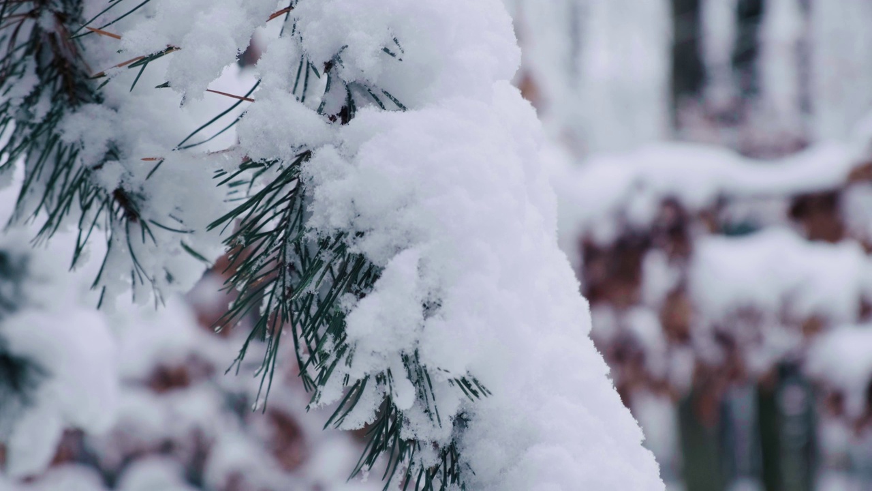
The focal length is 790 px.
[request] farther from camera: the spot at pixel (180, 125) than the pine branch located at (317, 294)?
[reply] yes
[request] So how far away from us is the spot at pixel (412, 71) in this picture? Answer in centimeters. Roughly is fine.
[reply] approximately 37 centimeters
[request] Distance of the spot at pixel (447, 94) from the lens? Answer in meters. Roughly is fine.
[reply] approximately 0.36 meters
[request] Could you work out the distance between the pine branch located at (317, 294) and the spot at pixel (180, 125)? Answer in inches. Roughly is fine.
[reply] approximately 7 inches
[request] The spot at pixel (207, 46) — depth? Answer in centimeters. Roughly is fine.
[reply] approximately 37 centimeters
